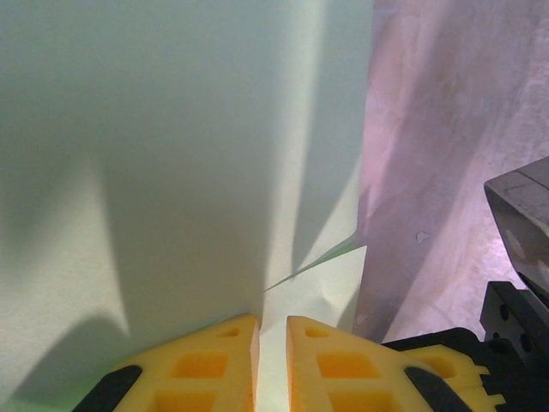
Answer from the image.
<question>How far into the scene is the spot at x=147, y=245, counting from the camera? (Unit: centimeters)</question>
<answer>Close to 6.7 centimetres.</answer>
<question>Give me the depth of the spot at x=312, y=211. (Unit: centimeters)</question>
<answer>Roughly 9.9 centimetres.</answer>
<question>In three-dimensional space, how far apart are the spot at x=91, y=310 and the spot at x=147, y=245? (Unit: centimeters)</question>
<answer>approx 1.5 centimetres</answer>
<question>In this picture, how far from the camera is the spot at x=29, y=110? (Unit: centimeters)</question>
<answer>Close to 4.9 centimetres.</answer>
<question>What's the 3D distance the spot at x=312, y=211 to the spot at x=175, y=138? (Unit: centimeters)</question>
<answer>roughly 4.8 centimetres</answer>
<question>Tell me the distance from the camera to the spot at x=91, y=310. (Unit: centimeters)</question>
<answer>Maybe 6.2 centimetres.</answer>
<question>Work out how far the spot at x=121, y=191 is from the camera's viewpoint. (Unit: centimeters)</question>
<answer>It's about 6.1 centimetres away.</answer>
